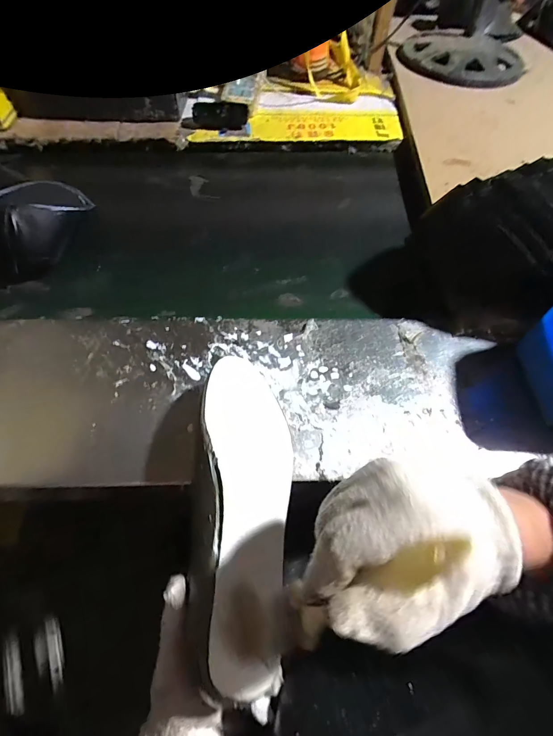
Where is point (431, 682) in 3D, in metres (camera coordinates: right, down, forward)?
(0.103, 0.209, 0.236)

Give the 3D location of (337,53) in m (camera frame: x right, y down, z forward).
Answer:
(0.145, -0.745, 0.841)

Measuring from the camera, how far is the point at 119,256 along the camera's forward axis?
1.881 ft

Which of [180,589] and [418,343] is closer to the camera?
[180,589]

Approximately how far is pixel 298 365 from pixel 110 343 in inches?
9.49

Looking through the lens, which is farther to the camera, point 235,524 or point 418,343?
point 418,343

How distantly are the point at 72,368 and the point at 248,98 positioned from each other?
25.74 inches

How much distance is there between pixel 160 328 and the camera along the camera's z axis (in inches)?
18.48

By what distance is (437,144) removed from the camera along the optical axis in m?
0.704

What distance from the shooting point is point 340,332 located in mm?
478

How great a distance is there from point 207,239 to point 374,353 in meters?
0.325

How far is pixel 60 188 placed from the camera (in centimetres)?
62.9

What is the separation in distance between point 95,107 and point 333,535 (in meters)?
0.908

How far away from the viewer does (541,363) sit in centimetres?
40.0

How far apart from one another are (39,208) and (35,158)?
308 mm

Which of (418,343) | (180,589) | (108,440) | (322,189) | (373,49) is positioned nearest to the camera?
(180,589)

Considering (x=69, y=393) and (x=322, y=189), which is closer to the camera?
(x=69, y=393)

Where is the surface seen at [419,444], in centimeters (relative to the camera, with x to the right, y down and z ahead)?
(15.8, 8.5, 39.1)

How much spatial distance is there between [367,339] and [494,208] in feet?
0.688

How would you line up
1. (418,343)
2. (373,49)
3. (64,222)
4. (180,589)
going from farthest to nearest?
(373,49)
(64,222)
(418,343)
(180,589)

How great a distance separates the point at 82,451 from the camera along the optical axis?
37.3cm

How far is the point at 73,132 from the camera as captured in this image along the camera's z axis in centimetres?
70.4

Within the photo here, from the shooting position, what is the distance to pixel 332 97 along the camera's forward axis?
783 millimetres
